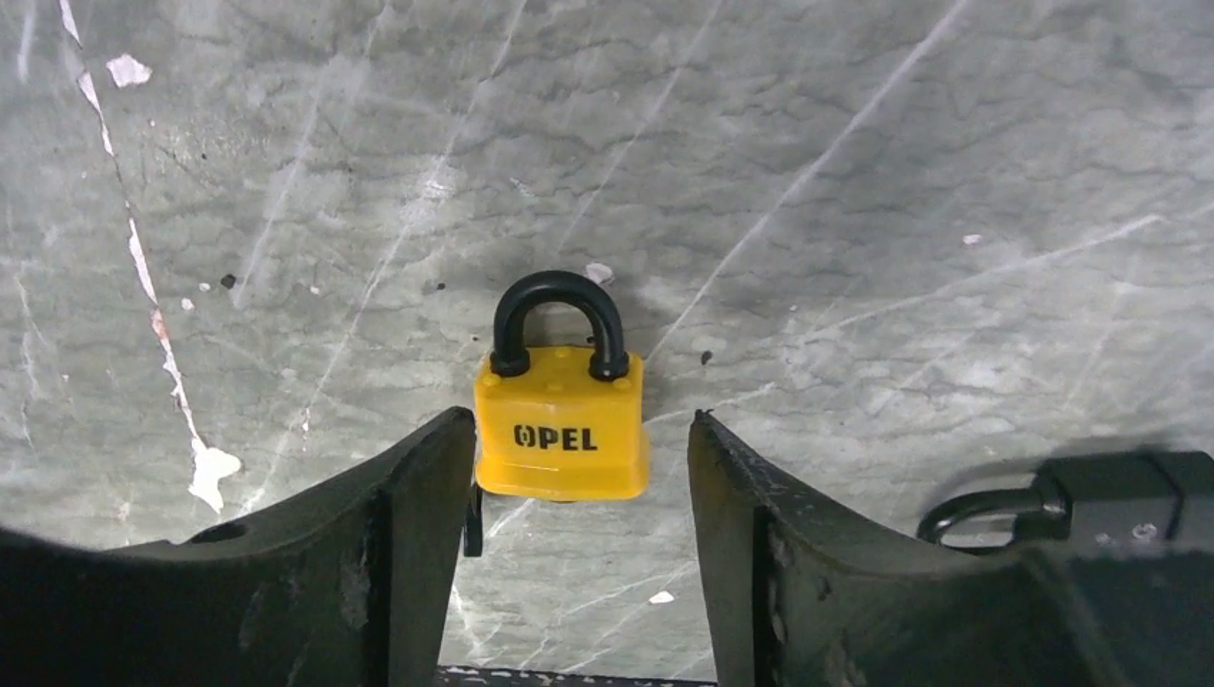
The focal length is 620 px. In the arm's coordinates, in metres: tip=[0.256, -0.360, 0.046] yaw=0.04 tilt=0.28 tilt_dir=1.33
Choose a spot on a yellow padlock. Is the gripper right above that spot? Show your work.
Yellow padlock: pixel (559, 392)
Going straight down, the gripper lands at: (578, 381)
Offset right in the picture: about -0.005 m
Offset up in the picture: about -0.002 m
Picture right, in the arm's axes = (cos(yaw), sin(yaw)) = (cos(0.04), sin(0.04)) = (0.999, 0.040)
Picture up, in the arm's axes = (-sin(yaw), cos(yaw)) = (-0.040, 0.999)
Move = offset right * picture right + offset up * picture up = -0.005 * (0.999, 0.040) + (-0.002) * (-0.040, 0.999) = (-0.005, -0.002) m
New position = tip + move = (0.256, -0.360) + (-0.005, -0.002) = (0.251, -0.362) m
Length of the move = sqrt((-0.005)^2 + (-0.002)^2) = 0.005 m
Lined up (within 0.02 m)? 0.005 < 0.02, so yes
